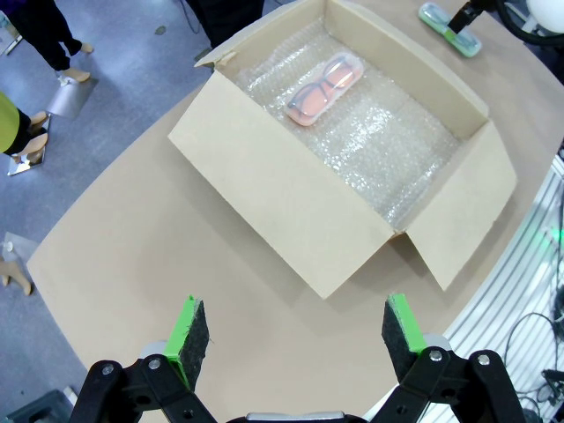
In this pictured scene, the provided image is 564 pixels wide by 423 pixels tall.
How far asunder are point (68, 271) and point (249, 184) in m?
0.37

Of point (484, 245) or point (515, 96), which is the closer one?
point (484, 245)

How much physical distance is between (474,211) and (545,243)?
444mm

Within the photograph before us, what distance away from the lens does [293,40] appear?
0.52 m

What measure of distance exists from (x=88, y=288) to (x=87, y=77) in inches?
68.55

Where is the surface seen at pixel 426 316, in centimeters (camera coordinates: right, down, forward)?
(22.5, 15.6, 44.7)

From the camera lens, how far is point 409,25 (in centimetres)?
57.6

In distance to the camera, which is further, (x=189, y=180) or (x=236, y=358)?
(x=189, y=180)

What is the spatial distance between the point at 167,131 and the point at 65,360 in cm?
148.1

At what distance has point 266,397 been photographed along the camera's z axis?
0.43m

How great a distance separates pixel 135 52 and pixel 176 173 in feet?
5.49

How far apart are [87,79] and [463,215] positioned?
2112mm

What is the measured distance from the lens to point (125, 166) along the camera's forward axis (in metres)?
0.51

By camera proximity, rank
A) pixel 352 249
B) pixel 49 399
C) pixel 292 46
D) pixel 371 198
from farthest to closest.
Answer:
1. pixel 49 399
2. pixel 292 46
3. pixel 371 198
4. pixel 352 249

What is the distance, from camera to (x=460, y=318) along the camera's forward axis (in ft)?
1.88

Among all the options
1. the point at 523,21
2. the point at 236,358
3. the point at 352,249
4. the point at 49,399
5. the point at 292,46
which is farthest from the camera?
the point at 523,21

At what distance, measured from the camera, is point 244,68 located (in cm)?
49.6

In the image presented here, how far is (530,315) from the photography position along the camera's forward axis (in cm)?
57.1

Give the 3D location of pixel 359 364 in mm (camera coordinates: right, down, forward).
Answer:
(117, 222, 435)

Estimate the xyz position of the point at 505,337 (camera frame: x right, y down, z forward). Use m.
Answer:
(0.506, 0.275, 0.561)

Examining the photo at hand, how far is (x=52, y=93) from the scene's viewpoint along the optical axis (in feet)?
5.33

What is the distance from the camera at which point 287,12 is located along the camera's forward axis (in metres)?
0.47

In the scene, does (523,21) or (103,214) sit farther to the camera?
(523,21)
